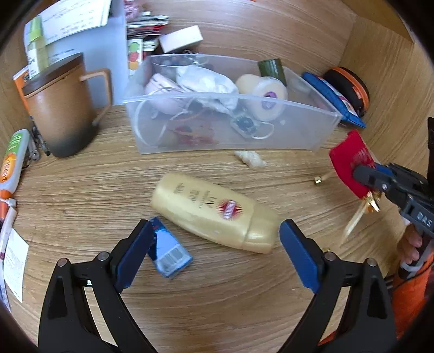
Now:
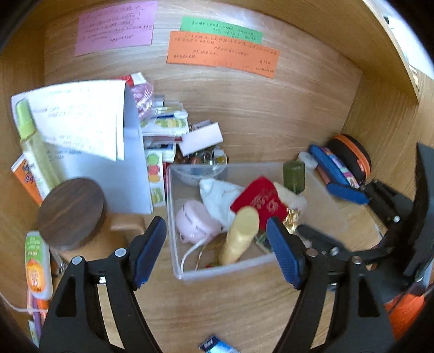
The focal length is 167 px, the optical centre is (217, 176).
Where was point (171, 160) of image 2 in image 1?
[151, 49]
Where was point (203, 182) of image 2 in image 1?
[179, 68]
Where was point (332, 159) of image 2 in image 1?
[325, 83]
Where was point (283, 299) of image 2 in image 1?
[264, 190]
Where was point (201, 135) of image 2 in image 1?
[182, 34]
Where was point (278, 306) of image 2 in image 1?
[257, 198]
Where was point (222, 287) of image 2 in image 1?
[183, 161]
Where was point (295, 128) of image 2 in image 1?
[285, 50]
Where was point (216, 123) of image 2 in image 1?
[196, 25]
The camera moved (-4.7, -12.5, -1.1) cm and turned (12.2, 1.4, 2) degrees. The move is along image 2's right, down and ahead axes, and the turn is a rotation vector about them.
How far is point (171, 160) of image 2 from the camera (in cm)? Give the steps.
Match in image 1: (151, 49)
Lens distortion: too large to triangulate
Depth by eye ~ 23.4 cm
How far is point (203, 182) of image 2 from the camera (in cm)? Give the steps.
Match in image 1: (179, 68)
Lens distortion: too large to triangulate
Depth by eye ~ 25.7 cm
